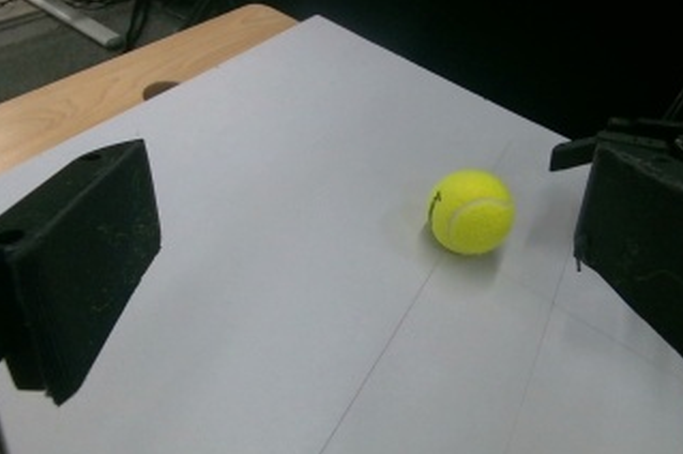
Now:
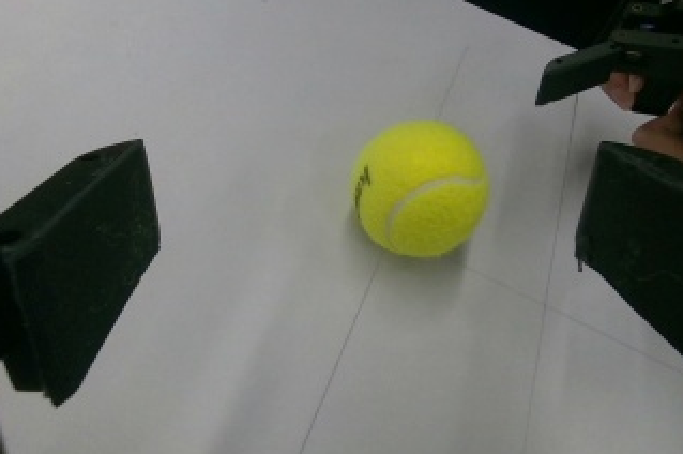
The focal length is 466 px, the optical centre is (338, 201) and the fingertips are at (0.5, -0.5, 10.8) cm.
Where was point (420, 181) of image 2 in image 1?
[470, 199]
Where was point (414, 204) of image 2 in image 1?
[466, 212]
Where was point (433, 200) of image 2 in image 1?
[478, 210]
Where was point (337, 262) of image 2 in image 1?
[413, 253]
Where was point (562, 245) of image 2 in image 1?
[570, 268]
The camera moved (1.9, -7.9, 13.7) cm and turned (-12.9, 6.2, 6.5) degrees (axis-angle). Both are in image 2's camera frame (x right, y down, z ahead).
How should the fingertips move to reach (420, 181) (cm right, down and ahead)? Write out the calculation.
Match in image 1: (470, 199)
Lens distortion: small
With the camera's turn undone = (470, 199) rotated by (12.9, -6.2, -6.5) degrees = (413, 81)
Disparity in y = 81 - 181 = -100 px
Pixels from centre = 81 - 201 = -120 px
Depth = (focal length × move down - pixels from centre × move ahead) / disparity = (466 × (-7.9) - (-120) × 13.7) / (-100) = (-3681.4 - (-1644)) / (-100) = -2037.4 / (-100) = 20.4 cm
Right of the camera = (x - centre x) × depth / focal length = (420 - 338) × 20.4 / 466 = 3.6 cm
Down from the camera = (y - centre y) × depth / focal length = (181 - 201) × 20.4 / 466 = -0.9 cm
Offset = (right, down, depth) - fingertips = (3.6, -0.9, 20.4) - (0.5, -0.5, 10.8) = (3.1, -0.4, 9.6) cm
Between the fingers? no
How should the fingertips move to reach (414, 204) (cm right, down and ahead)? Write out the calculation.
Match in image 1: (466, 212)
Lens distortion: small
With the camera's turn undone = (466, 212) rotated by (12.9, -6.2, -6.5) degrees = (410, 95)
Disparity in y = 95 - 204 = -109 px
Pixels from centre = 95 - 201 = -106 px
Depth = (focal length × move down - pixels from centre × move ahead) / disparity = (466 × (-7.9) - (-106) × 13.7) / (-109) = (-3681.4 - (-1452.2)) / (-109) = -2229.2 / (-109) = 20.5 cm
Right of the camera = (x - centre x) × depth / focal length = (414 - 338) × 20.5 / 466 = 3.3 cm
Down from the camera = (y - centre y) × depth / focal length = (204 - 201) × 20.5 / 466 = 0.1 cm
Offset = (right, down, depth) - fingertips = (3.3, 0.1, 20.5) - (0.5, -0.5, 10.8) = (2.8, 0.6, 9.7) cm
Between the fingers? no
